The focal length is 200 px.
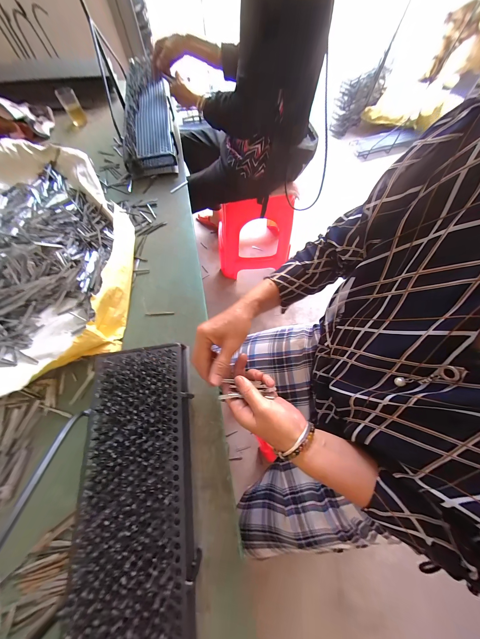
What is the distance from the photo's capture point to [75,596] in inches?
9.10

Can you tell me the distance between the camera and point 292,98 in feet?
1.866

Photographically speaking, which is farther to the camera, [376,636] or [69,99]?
[376,636]

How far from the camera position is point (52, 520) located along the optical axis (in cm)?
31.3

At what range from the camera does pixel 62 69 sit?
1.092 metres

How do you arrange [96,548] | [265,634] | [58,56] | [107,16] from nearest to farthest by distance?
[96,548] < [265,634] < [58,56] < [107,16]

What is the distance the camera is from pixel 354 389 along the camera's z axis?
272mm

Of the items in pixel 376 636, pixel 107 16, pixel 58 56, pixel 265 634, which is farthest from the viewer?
pixel 107 16

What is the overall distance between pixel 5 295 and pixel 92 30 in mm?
811

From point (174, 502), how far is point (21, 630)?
273 mm

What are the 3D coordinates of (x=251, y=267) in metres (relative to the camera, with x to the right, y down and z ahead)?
(0.064, -0.289, 1.139)

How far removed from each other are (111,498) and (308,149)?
1033 mm

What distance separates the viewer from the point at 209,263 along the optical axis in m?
1.256

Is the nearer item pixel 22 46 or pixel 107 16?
pixel 22 46

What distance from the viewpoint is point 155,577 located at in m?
0.234

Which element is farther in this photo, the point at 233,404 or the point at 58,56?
the point at 58,56

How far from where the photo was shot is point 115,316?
0.430 meters

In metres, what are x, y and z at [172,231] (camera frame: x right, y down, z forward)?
(-0.186, -0.243, 0.564)

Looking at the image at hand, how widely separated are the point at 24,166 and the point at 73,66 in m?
0.952

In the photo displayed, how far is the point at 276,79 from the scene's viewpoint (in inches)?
19.36

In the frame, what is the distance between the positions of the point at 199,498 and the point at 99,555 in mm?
131

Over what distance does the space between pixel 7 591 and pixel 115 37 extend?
8.223 feet

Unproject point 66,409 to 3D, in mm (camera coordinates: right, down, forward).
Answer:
(-323, 168, 379)
